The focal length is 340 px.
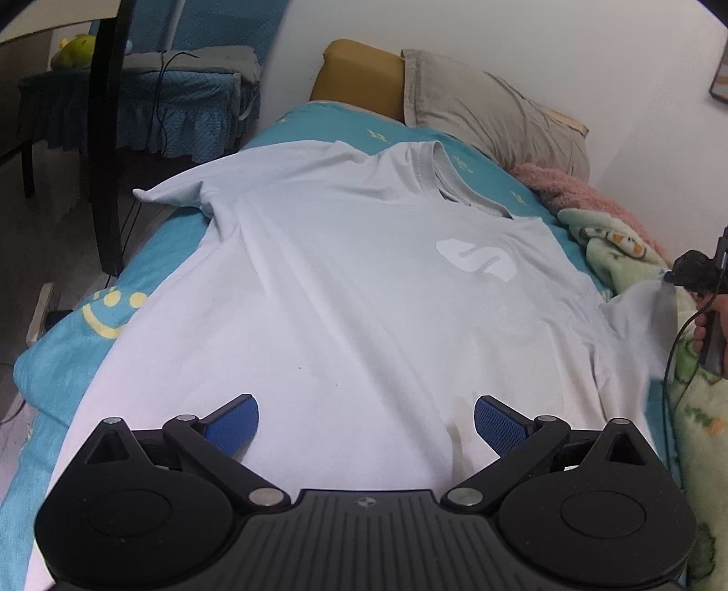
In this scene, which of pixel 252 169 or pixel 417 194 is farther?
pixel 417 194

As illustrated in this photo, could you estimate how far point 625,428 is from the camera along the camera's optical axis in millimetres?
76

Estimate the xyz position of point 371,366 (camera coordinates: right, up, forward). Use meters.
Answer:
(0.002, -0.028, 0.197)

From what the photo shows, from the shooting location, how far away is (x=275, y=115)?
100.5 cm

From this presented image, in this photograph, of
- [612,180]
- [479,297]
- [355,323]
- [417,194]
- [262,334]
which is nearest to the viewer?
[262,334]

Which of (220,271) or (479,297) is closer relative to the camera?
(220,271)

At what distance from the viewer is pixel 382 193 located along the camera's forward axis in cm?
38.9

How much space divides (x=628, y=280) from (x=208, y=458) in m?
0.724

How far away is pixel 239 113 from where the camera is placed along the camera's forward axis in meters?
0.736

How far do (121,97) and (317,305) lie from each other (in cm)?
84.5

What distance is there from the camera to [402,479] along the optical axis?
15.3cm

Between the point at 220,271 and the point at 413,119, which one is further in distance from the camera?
the point at 413,119

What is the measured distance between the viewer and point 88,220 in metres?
0.716

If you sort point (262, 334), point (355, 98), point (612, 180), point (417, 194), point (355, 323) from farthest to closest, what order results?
1. point (612, 180)
2. point (355, 98)
3. point (417, 194)
4. point (355, 323)
5. point (262, 334)

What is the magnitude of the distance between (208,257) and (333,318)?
9.1 centimetres

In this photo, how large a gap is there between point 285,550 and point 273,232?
0.248 meters

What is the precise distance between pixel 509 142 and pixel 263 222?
33.03 inches

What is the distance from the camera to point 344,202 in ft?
1.117

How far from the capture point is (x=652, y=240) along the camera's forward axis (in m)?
0.615

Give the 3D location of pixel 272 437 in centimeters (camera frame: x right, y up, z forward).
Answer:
(-4.5, -5.7, 15.1)

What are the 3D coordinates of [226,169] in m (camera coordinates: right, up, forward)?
(-0.151, 0.159, 0.317)

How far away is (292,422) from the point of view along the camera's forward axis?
6.26 inches

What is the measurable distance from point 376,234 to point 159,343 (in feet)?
0.712
